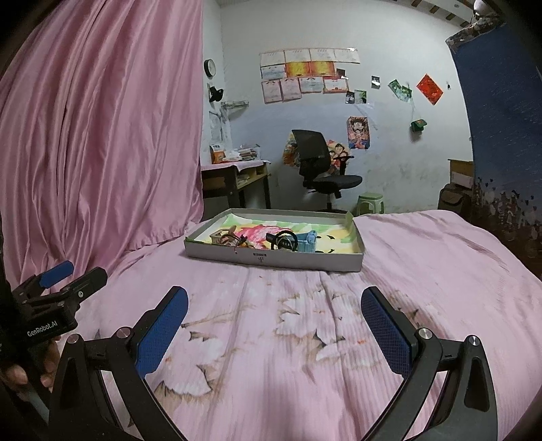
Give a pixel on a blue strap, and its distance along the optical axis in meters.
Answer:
(306, 242), 0.372 meters

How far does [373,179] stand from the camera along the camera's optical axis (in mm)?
2056

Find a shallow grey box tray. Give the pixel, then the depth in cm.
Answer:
(271, 260), 35.7 cm

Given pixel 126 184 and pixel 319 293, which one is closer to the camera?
pixel 319 293

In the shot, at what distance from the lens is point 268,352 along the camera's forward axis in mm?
185

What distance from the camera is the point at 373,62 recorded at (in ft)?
5.22

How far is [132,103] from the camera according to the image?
0.65 meters

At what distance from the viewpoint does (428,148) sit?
5.896 feet

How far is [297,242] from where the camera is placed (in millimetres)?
371

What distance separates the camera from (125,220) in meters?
0.65

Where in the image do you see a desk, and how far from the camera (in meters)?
(237, 180), 1.238 meters

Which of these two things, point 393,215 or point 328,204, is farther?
point 328,204

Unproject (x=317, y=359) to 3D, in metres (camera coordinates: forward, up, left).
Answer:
(0.177, -0.132, -0.045)

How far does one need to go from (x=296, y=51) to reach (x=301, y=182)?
1584 mm

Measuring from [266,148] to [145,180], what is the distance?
63.80 inches

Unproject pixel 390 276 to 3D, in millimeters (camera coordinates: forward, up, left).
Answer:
(294, -77, -192)

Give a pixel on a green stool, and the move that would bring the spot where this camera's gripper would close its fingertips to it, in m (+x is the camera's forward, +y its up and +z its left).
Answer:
(371, 202), offset (1.733, 0.295, -0.962)

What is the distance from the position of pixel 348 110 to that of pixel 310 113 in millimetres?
424

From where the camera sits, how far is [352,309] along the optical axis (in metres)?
0.23

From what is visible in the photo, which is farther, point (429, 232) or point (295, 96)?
point (295, 96)

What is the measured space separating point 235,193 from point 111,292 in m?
0.94

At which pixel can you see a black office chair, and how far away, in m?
[322,170], 1.933 m
